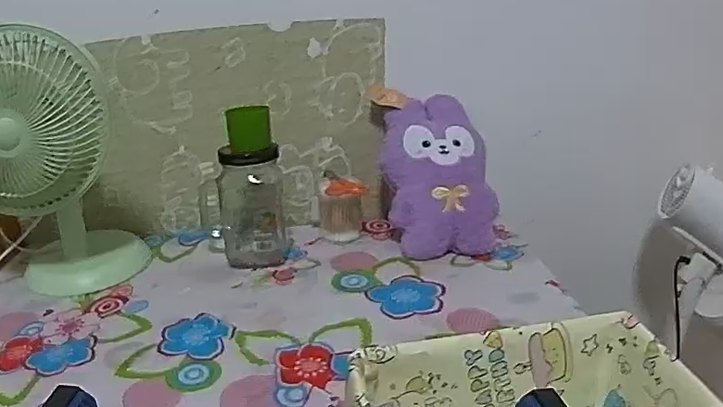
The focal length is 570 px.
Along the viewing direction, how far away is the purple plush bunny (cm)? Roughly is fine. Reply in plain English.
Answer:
Looking through the camera, the purple plush bunny is about 66 centimeters away.
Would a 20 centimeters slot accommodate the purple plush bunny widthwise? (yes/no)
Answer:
Yes.
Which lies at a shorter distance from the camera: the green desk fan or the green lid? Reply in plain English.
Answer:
Weighing the green desk fan against the green lid for camera distance, the nearer is the green desk fan.
